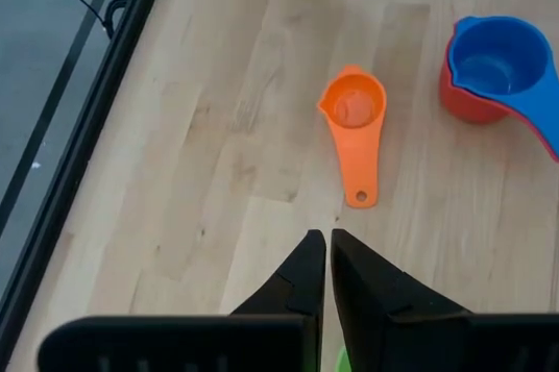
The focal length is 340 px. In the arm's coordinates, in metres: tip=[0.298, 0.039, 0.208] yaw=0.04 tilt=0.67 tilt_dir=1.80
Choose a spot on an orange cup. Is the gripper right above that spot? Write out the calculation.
Orange cup: at (351, 104)
Where the gripper would land: (344, 278)
Error right in the picture ≈ 0.016 m
Error up in the picture ≈ 0.176 m
Picture right, in the arm's axes = (cos(yaw), sin(yaw)) = (cos(0.04), sin(0.04)) = (0.999, 0.040)
Picture up, in the arm's axes = (-sin(yaw), cos(yaw)) = (-0.040, 0.999)
Move = error right × picture right + error up × picture up = 0.016 × (0.999, 0.040) + 0.176 × (-0.040, 0.999) = (0.009, 0.176) m
New position = tip + move = (0.298, 0.039) + (0.009, 0.176) = (0.307, 0.215) m
Length of the move = √(0.009² + 0.176²) = 0.176 m
Lined up (within 0.02 m)? 0.176 ≥ 0.02, so no
